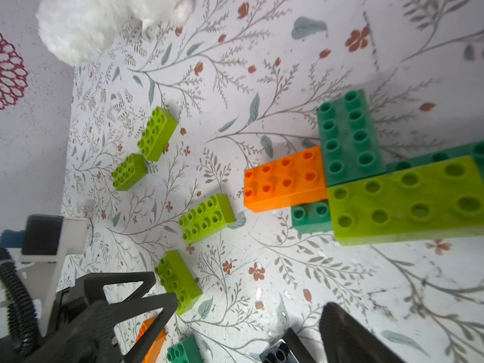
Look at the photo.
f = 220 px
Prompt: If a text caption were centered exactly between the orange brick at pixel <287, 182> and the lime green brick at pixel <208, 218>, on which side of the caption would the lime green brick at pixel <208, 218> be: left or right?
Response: left

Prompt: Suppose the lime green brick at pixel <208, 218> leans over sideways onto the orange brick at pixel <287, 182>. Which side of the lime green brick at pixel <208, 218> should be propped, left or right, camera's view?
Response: right

